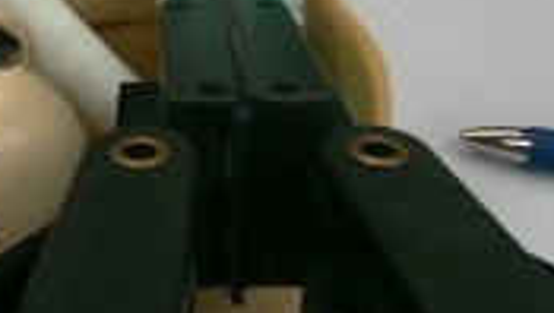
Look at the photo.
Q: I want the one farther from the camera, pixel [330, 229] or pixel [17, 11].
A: Pixel [17, 11].
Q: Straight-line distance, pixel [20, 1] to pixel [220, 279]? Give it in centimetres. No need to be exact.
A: ~5 cm.
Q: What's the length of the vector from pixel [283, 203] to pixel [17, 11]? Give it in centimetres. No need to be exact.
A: ~5 cm.
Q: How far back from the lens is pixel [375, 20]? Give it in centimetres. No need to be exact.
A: ~23 cm.
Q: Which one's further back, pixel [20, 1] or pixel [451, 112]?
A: Pixel [451, 112].
